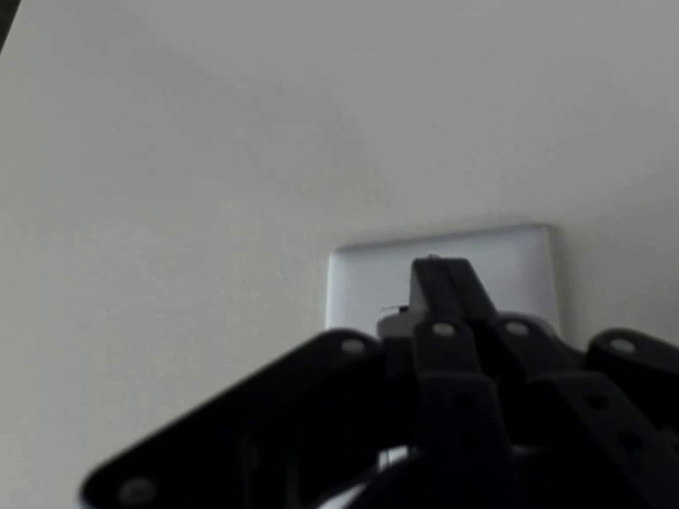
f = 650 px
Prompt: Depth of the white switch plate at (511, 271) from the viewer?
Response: 0.210 m.

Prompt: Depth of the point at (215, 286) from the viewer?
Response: 0.246 m.

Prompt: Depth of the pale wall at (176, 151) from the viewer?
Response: 0.285 m.

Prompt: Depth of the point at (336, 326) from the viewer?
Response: 0.220 m.

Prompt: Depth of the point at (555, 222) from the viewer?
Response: 0.216 m.

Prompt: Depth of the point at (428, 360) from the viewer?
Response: 0.117 m.

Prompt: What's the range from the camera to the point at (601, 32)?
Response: 0.245 m.

